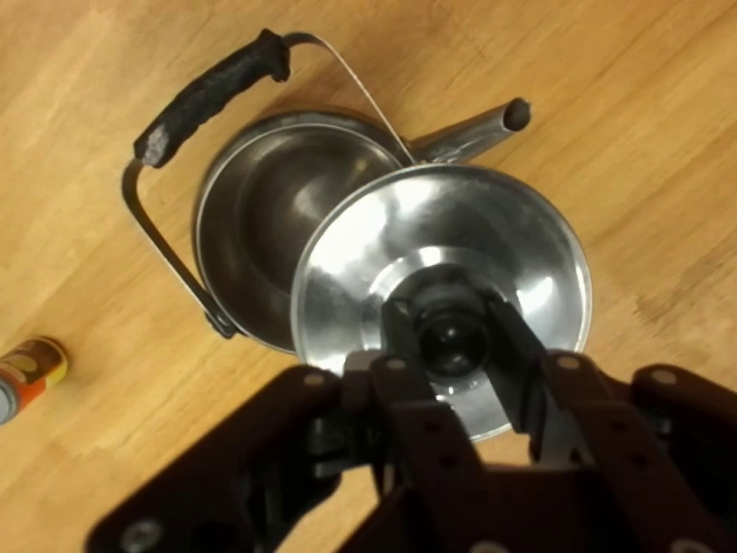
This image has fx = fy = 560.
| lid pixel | column 457, row 226 |
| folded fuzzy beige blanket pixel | Folded fuzzy beige blanket not found. |
